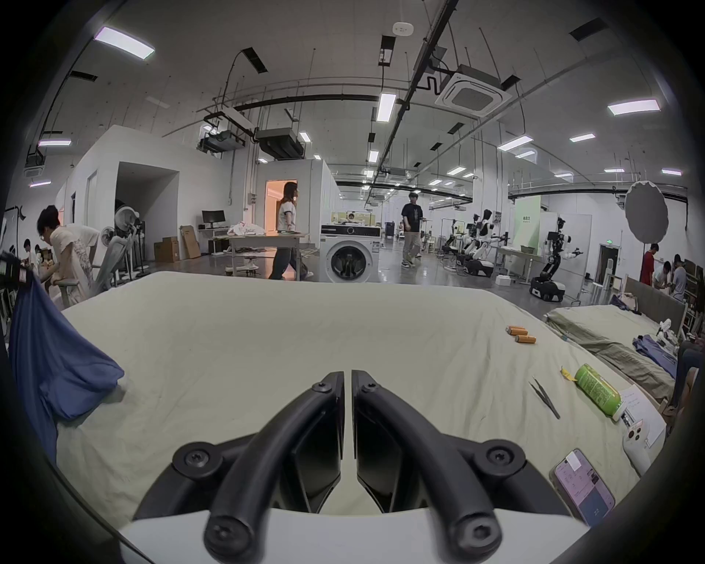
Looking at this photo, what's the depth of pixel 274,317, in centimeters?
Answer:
58.6 cm
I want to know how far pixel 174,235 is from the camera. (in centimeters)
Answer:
397.9 cm
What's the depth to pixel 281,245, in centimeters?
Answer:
201.6 cm
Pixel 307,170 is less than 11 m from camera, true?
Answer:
yes
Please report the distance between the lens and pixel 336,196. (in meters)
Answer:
7.986 m
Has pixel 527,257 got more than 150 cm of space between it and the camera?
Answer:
yes
